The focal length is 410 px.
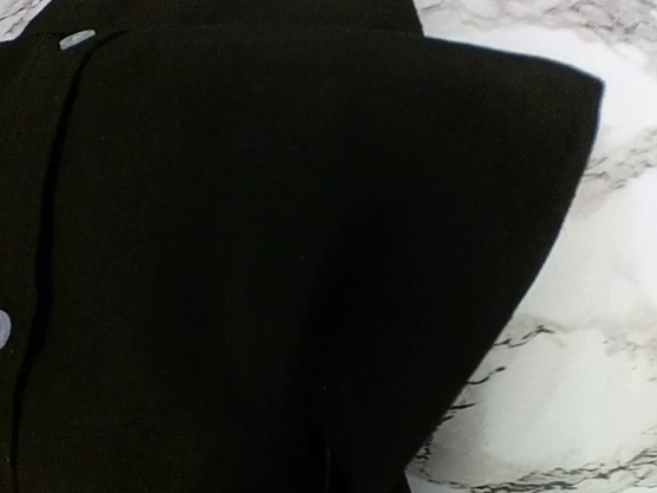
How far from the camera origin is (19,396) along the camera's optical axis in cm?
10.6

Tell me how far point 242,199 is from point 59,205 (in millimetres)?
66

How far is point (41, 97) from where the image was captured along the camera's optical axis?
0.12m

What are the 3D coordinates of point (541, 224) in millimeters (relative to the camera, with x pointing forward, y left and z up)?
(81, -47, 5)

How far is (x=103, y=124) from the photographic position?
111 millimetres

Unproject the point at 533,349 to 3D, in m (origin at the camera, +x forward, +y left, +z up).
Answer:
(0.101, -0.057, -0.029)

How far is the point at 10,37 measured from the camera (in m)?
0.14

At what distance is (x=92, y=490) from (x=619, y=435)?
0.16m

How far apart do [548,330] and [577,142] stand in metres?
0.05

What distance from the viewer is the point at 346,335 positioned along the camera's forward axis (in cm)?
9.2

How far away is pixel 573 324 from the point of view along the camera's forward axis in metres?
0.10

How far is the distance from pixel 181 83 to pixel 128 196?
1.41 inches

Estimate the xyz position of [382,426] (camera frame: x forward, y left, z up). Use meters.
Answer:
(0.082, -0.012, -0.039)

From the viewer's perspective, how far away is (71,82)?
116mm

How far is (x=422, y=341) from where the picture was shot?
0.279 ft

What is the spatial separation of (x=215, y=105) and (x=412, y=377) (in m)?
0.08

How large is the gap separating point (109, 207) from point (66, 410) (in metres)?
0.07

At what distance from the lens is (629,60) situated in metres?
0.10
